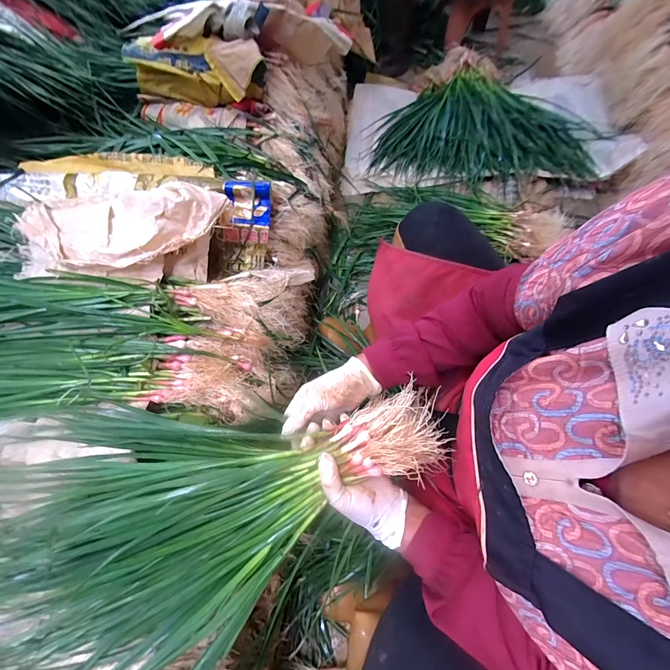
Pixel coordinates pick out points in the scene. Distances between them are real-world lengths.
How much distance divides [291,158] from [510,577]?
923 mm

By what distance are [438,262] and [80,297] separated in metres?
0.587

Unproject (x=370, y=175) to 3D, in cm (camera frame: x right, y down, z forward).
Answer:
(12.5, -57.0, 115.5)

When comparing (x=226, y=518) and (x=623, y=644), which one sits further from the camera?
(x=226, y=518)

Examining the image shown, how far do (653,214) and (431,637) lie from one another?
15.92 inches

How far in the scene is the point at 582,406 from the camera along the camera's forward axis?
0.208 meters

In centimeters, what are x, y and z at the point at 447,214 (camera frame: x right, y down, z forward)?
(17.9, -19.1, 51.1)

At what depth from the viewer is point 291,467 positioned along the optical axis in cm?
38.7

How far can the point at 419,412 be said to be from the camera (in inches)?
15.19

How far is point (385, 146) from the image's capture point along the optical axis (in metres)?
1.201

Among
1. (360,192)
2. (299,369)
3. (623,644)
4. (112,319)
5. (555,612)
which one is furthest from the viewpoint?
(360,192)

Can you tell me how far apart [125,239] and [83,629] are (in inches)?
22.06

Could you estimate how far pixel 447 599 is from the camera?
0.323 metres

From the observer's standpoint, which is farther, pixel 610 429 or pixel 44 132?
pixel 44 132

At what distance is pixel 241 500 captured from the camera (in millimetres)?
388

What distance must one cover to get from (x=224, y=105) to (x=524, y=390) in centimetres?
99.3

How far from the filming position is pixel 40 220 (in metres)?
0.582

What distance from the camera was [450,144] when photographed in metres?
1.131

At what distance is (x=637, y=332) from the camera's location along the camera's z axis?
18.8 cm

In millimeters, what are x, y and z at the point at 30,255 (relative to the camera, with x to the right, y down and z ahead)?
(-559, -146, 591)

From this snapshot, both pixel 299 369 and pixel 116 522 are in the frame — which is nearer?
pixel 116 522

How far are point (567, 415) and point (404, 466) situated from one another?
0.601 feet

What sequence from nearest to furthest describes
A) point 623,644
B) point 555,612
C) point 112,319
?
point 623,644 → point 555,612 → point 112,319
